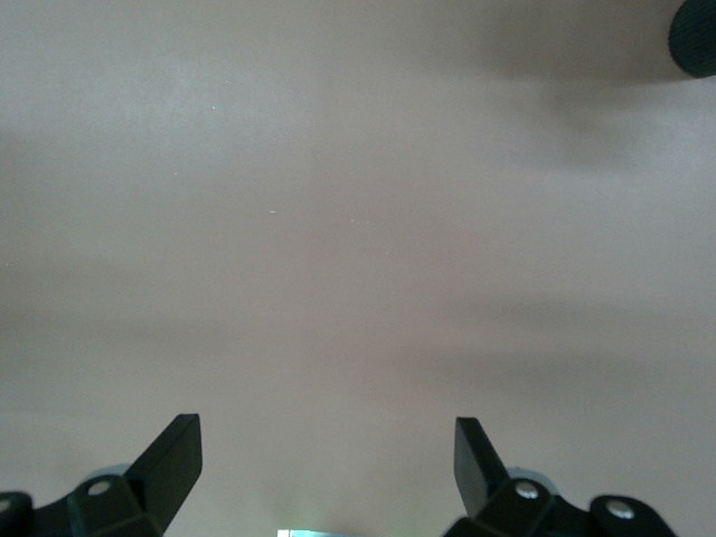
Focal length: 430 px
Checking: how far is point (393, 260) from my camera right now? A rough figure will do. -> Close to 559 mm.
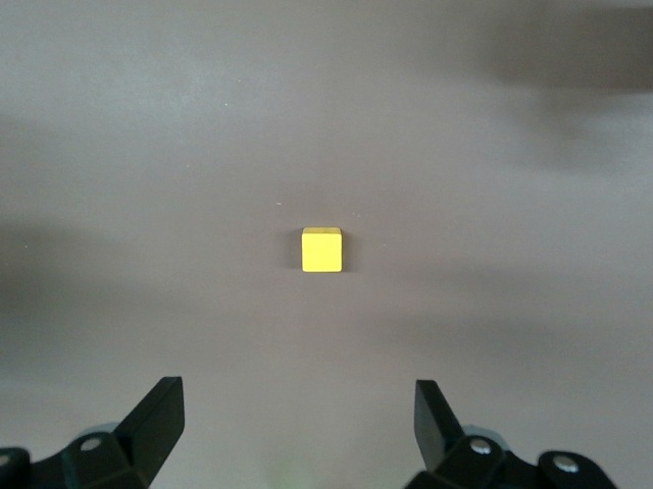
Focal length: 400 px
Checking: how far is point (589, 139) from my camera right now? A rough figure will do. -> Close to 506 mm.
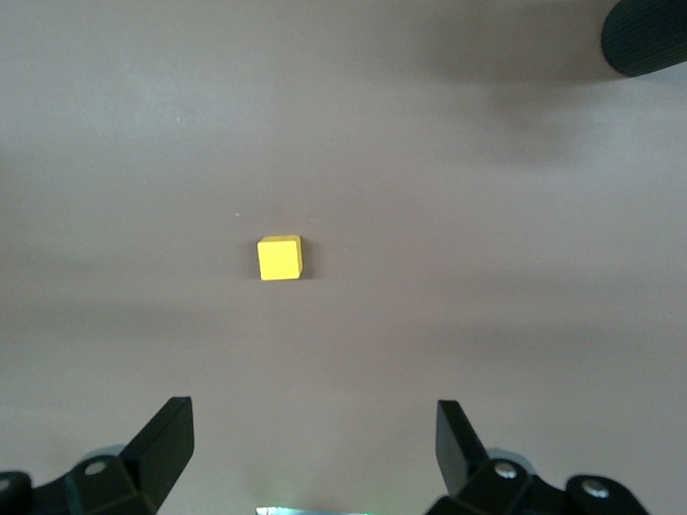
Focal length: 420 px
Checking: how far is point (421, 184) from my camera right now? A rough figure will do. -> Close to 551 mm.
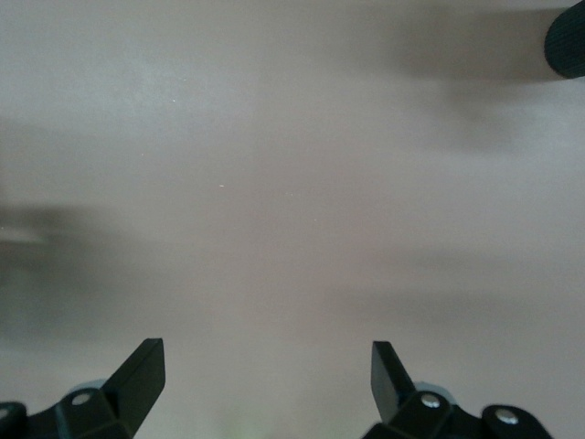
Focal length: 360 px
Checking: how far is point (556, 395) from my camera right now? A rough figure will do. -> Close to 597 mm.
